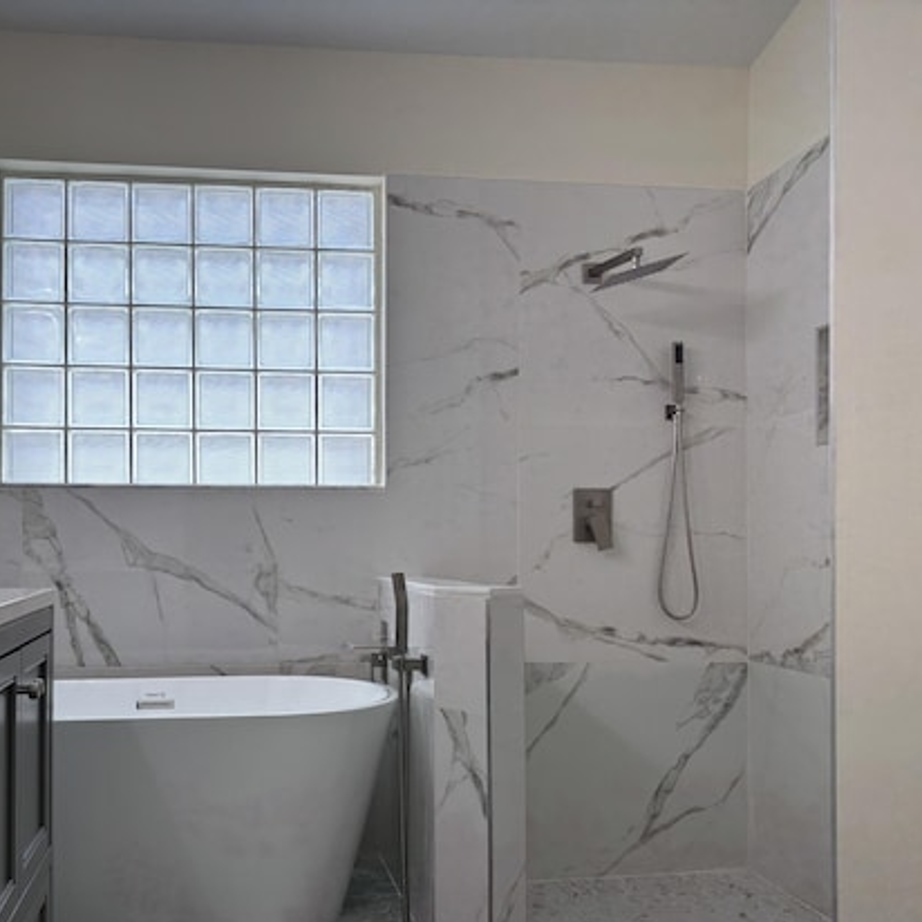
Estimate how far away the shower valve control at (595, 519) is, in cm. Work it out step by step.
Edge pixels: (601, 487), (601, 550)
Actual span ≈ 21.1 cm
Span in the image = 550 - 487 = 63 px
Focal length ≈ 1050 px
Depth = focal length × actual span / span in the image = 1050 × 21.1 / 63 = 351.7 cm
